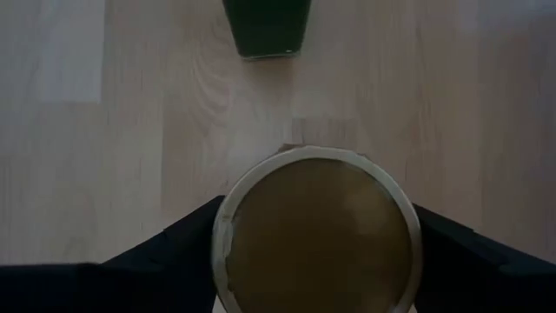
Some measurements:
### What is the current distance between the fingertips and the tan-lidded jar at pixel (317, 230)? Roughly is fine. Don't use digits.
twenty-nine millimetres

